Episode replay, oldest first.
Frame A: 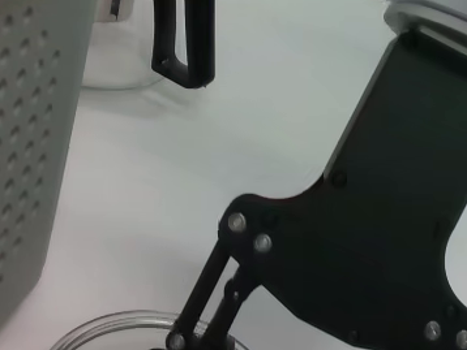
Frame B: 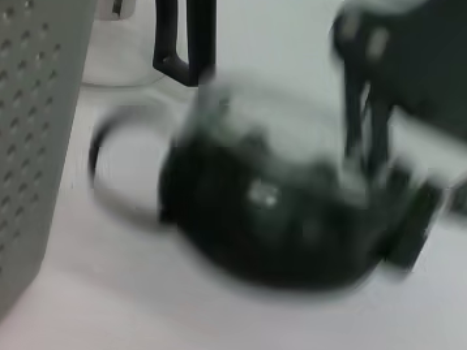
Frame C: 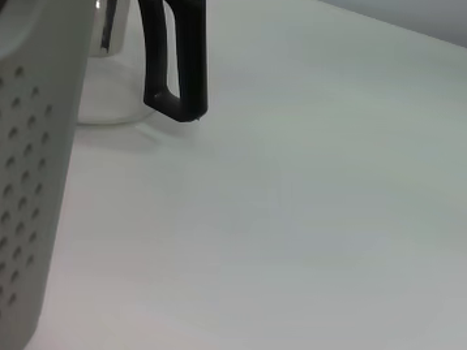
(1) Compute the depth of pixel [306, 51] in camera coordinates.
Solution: approx. 70.8 centimetres
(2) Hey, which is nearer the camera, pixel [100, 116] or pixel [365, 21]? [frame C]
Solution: pixel [100, 116]
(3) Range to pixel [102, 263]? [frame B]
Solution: approx. 37.0 centimetres
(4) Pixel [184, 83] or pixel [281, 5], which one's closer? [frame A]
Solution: pixel [184, 83]
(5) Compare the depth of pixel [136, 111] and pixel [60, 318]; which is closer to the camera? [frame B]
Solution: pixel [60, 318]
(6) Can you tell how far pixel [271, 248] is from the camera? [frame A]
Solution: approx. 23.4 centimetres
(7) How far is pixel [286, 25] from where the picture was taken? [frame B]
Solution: approx. 69.9 centimetres
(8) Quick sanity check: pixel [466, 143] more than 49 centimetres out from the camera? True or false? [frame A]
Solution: false
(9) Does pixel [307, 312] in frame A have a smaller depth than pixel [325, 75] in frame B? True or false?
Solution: true
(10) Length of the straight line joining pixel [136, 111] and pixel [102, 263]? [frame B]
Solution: approx. 15.2 centimetres
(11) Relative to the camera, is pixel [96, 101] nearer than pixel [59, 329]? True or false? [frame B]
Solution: false
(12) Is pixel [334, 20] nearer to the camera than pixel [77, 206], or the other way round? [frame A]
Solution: pixel [77, 206]
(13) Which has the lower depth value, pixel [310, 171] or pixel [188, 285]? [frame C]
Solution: pixel [188, 285]
